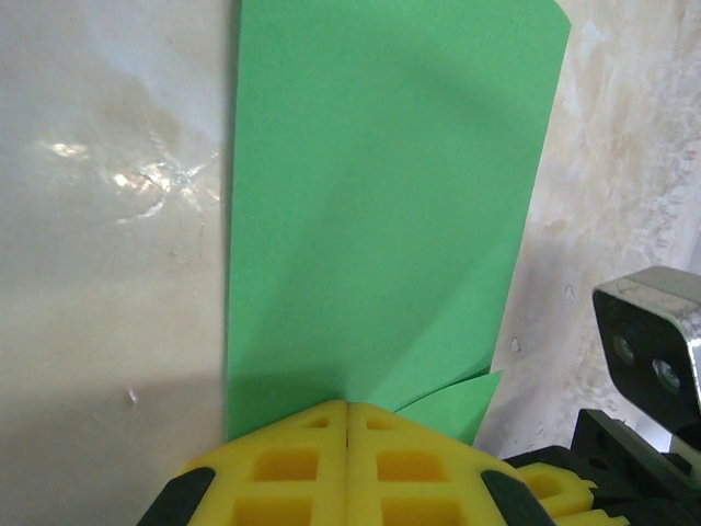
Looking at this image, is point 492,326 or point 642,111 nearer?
point 492,326

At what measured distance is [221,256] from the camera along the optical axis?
6.5 centimetres

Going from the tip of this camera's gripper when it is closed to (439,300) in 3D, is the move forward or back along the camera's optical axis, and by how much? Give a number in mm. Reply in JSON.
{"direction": "forward", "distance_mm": 19}

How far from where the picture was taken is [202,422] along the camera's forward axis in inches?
2.75

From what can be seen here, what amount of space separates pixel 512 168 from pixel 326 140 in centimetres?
7.2

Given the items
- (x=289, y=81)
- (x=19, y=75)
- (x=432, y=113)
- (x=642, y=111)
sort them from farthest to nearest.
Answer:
(x=642, y=111) → (x=432, y=113) → (x=289, y=81) → (x=19, y=75)

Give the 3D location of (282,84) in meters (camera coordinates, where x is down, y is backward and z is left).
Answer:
(-0.027, -0.065, 0.009)

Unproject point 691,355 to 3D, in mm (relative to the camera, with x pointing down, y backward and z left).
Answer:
(22, -107, -88)

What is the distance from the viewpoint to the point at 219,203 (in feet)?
0.205

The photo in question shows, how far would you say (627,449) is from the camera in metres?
0.145

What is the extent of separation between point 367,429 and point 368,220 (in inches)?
1.55

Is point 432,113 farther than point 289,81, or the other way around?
point 432,113

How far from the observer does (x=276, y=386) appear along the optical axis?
0.260 ft

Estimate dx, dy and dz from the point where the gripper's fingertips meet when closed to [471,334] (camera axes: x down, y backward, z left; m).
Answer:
(-0.013, -0.038, -0.038)

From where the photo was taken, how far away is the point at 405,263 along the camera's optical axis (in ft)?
0.323

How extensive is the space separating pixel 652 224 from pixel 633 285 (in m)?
0.205

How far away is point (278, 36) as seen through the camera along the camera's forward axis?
0.062m

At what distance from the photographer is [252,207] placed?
0.218ft

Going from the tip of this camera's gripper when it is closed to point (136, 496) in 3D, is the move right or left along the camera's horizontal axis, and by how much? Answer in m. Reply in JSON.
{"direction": "left", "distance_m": 0.032}

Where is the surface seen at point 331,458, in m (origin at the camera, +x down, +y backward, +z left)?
(0.030, -0.068, 0.002)

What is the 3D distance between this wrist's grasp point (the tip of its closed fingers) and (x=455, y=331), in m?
0.046

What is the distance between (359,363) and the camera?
95 millimetres

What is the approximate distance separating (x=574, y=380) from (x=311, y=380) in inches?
8.37

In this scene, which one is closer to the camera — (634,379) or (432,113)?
(432,113)

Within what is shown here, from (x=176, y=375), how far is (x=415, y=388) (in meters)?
0.070

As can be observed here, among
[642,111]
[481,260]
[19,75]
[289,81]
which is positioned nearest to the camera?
[19,75]

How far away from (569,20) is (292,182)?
109 mm
